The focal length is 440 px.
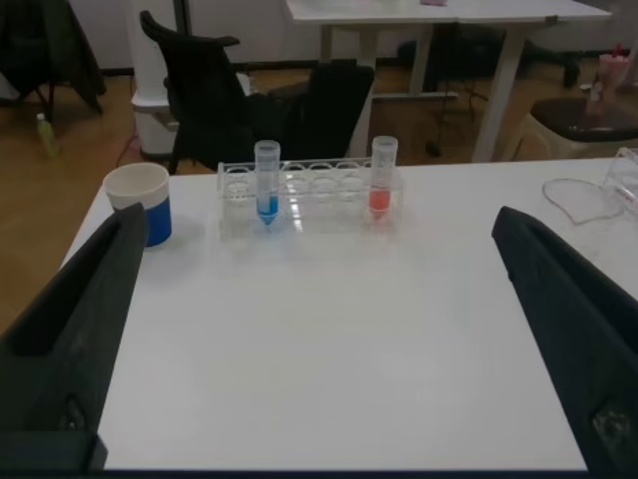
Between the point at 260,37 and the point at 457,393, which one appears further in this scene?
the point at 260,37

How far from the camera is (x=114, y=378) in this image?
0.41 m

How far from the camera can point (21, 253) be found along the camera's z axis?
5.247 ft

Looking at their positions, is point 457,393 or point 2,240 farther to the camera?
point 2,240

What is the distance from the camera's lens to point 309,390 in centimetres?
40.9

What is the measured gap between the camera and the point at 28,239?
1659 mm

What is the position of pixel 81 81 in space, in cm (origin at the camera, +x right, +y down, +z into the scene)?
(-132.3, -88.0, 235.8)

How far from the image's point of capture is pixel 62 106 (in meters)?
2.66

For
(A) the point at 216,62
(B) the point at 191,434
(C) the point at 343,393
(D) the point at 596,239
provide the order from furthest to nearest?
(A) the point at 216,62
(D) the point at 596,239
(C) the point at 343,393
(B) the point at 191,434

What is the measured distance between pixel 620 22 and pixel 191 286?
418.4cm

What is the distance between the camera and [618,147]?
4.923 ft

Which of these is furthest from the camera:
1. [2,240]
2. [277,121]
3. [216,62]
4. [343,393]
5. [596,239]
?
[2,240]

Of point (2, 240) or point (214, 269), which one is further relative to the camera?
point (2, 240)

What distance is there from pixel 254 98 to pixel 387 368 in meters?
1.41

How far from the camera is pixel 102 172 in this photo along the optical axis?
2.06 metres

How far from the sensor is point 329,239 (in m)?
0.58

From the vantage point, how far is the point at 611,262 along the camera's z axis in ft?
1.87

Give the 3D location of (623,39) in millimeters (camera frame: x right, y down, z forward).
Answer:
(2336, -1544, 3554)

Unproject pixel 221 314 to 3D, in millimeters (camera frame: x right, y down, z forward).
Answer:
(-106, 81, 472)

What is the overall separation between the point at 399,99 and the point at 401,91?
0.16 metres

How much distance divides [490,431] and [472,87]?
3.08m

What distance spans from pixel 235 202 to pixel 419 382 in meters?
0.35

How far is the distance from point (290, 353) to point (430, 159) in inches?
78.09
